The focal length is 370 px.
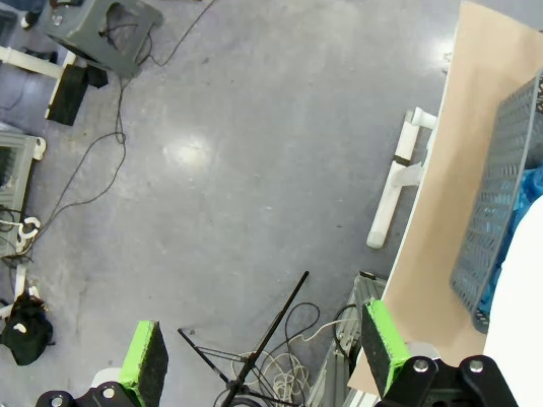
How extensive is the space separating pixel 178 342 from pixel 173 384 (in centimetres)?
22.7

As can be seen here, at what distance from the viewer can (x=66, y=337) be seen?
1.602 m

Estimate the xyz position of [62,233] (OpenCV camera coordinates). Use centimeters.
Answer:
(-100.8, 14.5, 157.1)

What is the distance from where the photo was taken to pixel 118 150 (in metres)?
1.492

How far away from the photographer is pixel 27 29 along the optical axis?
5.186 ft

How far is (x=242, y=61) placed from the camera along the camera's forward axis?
4.512ft

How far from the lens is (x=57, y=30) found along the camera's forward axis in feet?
3.494

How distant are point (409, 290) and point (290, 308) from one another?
97.0 cm

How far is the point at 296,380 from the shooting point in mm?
1378

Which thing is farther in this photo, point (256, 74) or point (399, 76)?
point (256, 74)

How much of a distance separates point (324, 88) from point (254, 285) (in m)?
0.799

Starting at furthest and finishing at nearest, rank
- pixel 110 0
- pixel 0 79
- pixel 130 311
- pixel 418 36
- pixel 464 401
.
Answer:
pixel 0 79
pixel 130 311
pixel 418 36
pixel 110 0
pixel 464 401

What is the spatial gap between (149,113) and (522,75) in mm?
1370

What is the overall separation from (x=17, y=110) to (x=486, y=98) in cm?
207.6

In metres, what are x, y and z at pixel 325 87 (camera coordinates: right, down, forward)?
(0.202, -0.434, 1.322)

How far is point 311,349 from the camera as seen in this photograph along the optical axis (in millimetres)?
1373

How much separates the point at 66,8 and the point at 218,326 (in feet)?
4.542

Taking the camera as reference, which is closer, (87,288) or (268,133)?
(268,133)

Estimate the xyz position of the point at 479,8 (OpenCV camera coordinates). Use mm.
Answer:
(306, -287, 424)

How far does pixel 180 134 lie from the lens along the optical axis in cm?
143.5

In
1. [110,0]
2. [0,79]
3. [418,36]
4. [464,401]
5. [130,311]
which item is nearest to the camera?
[464,401]

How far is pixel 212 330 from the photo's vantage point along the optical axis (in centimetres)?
144.6

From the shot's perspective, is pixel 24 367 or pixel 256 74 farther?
pixel 24 367
